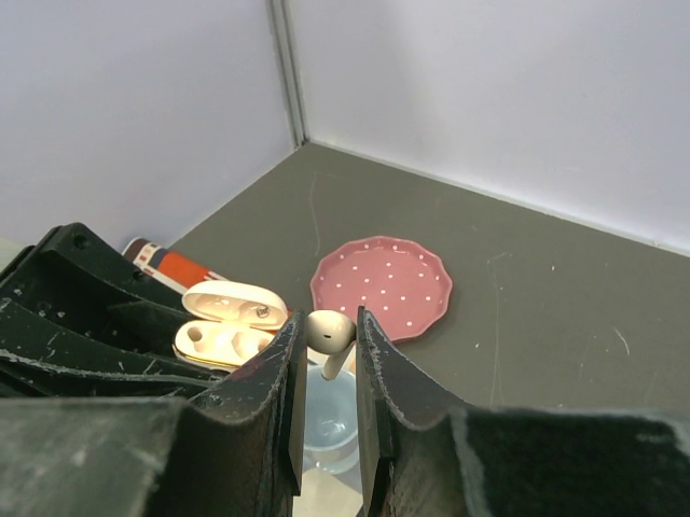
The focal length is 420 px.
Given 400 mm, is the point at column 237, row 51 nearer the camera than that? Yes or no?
no
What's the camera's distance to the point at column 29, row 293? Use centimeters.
roughly 19.2 cm
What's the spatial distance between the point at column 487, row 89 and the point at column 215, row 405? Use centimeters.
roughly 71.1 cm
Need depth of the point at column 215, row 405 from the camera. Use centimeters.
roughly 7.3 cm
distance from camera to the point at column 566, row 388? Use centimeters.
roughly 48.8 cm
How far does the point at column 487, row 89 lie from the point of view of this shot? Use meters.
roughly 0.668 m
